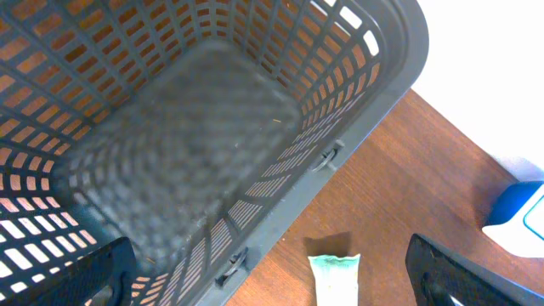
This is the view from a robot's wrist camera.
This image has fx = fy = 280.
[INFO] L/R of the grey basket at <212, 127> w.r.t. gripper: Left
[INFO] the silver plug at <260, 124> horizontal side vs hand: No silver plug visible
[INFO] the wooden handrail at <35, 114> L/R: Not in frame
